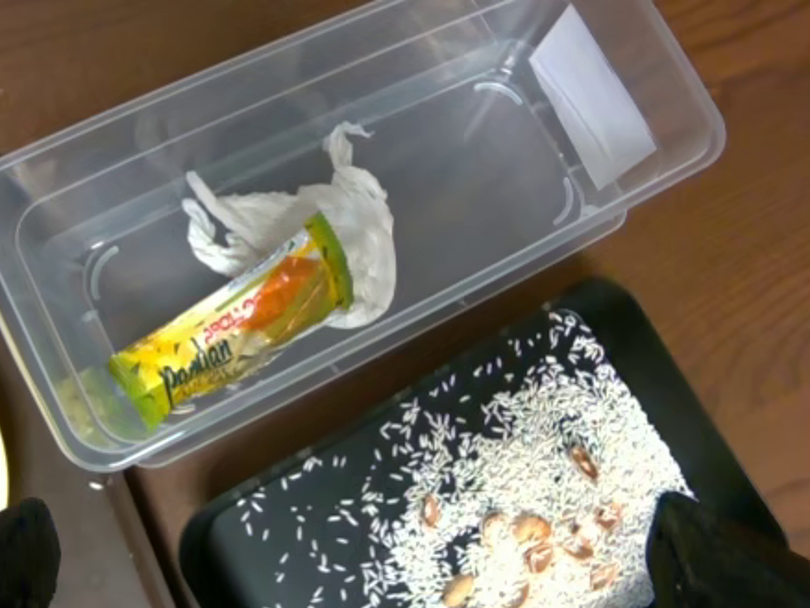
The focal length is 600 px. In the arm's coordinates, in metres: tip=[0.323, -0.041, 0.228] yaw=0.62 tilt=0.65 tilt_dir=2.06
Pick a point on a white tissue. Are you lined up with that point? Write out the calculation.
White tissue: pixel (265, 215)
Going straight down, the gripper lands at: (301, 487)
Gap right in the image ≈ -0.022 m
Gap up in the image ≈ 0.141 m
Image right, in the arm's axes = (cos(yaw), sin(yaw)) = (cos(0.62), sin(0.62)) = (0.814, 0.581)
Image up, in the arm's axes = (-sin(yaw), cos(yaw)) = (-0.581, 0.814)
Move = gap right × image right + gap up × image up = -0.022 × (0.814, 0.581) + 0.141 × (-0.581, 0.814) = (-0.100, 0.102) m
New position = tip + move = (0.323, -0.041) + (-0.100, 0.102) = (0.223, 0.061) m
Length of the move = √((-0.100)² + 0.102²) = 0.143 m
Lined up (within 0.02 m)? 0.143 ≥ 0.02, so no
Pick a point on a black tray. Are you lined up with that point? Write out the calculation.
Black tray: pixel (224, 566)
Going straight down, the gripper lands at: (301, 487)
Gap right in the image ≈ -0.039 m
Gap up in the image ≈ -0.041 m
Image right, in the arm's axes = (cos(yaw), sin(yaw)) = (cos(0.62), sin(0.62)) = (0.814, 0.581)
Image up, in the arm's axes = (-sin(yaw), cos(yaw)) = (-0.581, 0.814)
Move = gap right × image right + gap up × image up = -0.039 × (0.814, 0.581) + (-0.041) × (-0.581, 0.814) = (-0.008, -0.056) m
New position = tip + move = (0.323, -0.041) + (-0.008, -0.056) = (0.315, -0.097) m
Length of the move = √((-0.008)² + (-0.056)²) = 0.057 m
Lined up (within 0.02 m)? 0.057 ≥ 0.02, so no
